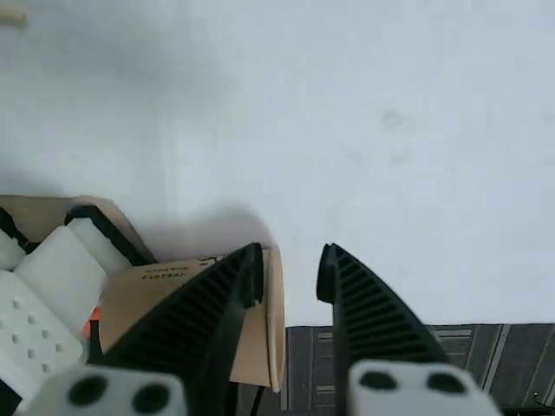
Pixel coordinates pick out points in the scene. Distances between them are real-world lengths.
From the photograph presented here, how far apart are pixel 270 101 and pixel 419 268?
0.14 metres

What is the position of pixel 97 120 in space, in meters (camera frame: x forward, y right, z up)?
(0.197, -0.087, 0.041)

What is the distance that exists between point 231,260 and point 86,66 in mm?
126

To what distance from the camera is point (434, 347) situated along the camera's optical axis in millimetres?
88

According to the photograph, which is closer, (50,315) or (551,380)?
(50,315)

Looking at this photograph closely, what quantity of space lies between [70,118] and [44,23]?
43 mm

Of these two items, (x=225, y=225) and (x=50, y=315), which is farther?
(x=225, y=225)

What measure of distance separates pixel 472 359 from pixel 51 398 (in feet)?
4.04

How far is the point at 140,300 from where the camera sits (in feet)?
0.67

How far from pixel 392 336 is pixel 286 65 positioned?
5.33 inches

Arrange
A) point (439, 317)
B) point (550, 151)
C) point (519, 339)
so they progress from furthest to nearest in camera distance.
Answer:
point (519, 339), point (439, 317), point (550, 151)

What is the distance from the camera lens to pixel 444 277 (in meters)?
0.24

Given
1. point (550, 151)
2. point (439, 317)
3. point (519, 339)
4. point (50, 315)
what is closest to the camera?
point (50, 315)

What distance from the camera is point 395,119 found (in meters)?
0.20

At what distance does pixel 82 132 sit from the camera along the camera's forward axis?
0.654ft

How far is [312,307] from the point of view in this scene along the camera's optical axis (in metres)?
0.26

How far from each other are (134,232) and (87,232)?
0.03 metres

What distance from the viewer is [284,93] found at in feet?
0.63

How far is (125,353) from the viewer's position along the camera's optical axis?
0.09 metres

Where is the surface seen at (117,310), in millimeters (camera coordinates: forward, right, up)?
(206, -81, -57)

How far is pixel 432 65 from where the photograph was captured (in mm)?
187

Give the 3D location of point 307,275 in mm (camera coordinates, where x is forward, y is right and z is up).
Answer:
(243, 21, -45)
